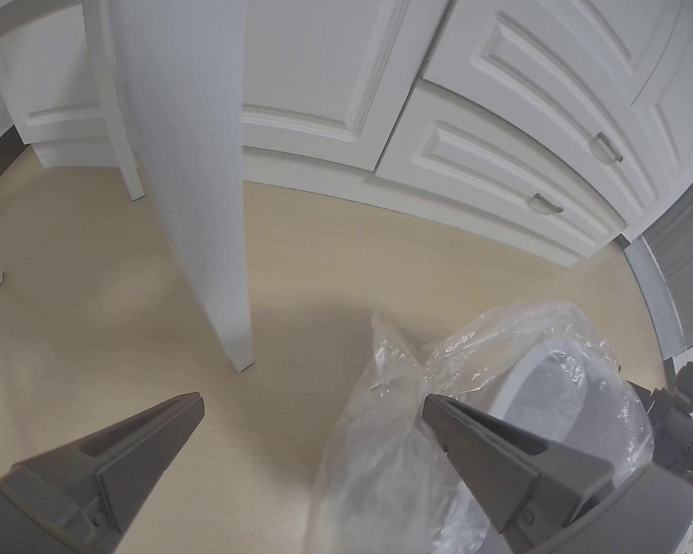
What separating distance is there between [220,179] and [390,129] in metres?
0.372

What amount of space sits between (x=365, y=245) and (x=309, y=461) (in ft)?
1.144

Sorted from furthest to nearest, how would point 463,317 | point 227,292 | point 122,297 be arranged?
1. point 463,317
2. point 122,297
3. point 227,292

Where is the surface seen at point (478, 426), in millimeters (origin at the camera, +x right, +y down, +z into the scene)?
(43, 46, 65)

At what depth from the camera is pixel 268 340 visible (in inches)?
12.01

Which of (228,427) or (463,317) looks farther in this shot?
(463,317)

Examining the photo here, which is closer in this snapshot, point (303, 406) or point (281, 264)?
point (303, 406)

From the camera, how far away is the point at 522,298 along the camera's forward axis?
52.0 centimetres

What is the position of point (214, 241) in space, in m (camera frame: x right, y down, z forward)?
(-0.044, -0.012, 0.073)

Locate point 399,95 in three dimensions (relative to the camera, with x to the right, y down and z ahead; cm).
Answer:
(8.3, -25.9, 30.1)

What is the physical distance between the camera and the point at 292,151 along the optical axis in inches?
14.79

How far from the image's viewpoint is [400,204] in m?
0.498

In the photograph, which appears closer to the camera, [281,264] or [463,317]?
[281,264]

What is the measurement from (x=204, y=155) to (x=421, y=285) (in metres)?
0.426

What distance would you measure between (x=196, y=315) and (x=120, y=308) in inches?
4.65

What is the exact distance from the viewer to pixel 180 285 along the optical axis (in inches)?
11.76

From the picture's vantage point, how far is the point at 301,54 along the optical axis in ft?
0.807

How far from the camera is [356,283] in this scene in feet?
1.296

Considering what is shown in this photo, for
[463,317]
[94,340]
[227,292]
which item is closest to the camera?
[227,292]

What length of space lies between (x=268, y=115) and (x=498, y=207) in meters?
0.486

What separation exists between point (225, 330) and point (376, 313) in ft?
0.890

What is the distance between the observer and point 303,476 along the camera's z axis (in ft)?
0.771

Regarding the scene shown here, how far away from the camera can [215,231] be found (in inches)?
2.77
